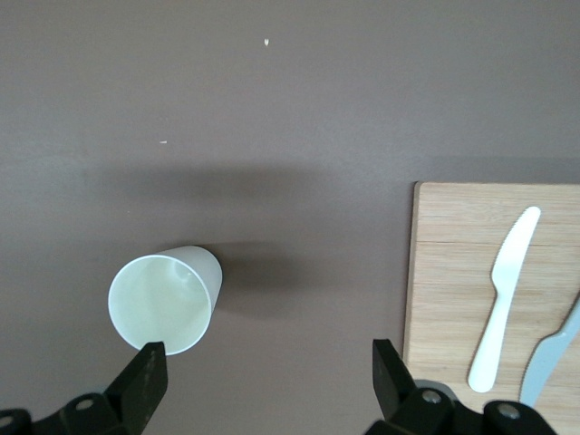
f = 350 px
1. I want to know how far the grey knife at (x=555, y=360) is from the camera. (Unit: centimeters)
about 31.5 cm
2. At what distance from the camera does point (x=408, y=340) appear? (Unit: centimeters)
about 32.1 cm
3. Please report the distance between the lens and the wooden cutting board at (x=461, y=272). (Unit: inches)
about 12.2 in
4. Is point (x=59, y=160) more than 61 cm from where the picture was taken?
no
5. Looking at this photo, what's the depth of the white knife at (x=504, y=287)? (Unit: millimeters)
about 307 mm
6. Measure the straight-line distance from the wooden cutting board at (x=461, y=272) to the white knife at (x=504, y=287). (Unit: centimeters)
about 4.0 cm
